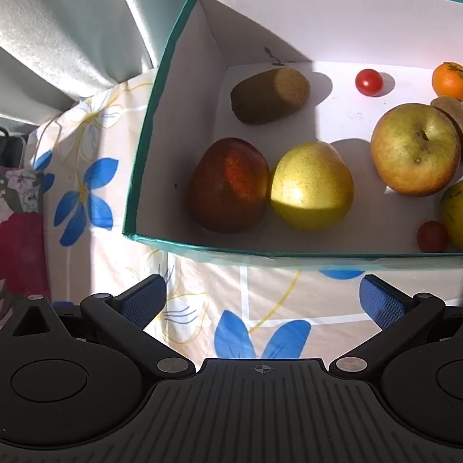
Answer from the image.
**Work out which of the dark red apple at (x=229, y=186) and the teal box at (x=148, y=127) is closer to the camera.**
The teal box

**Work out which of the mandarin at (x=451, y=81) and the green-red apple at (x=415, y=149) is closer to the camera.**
The green-red apple

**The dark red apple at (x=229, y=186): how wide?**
5.4 centimeters

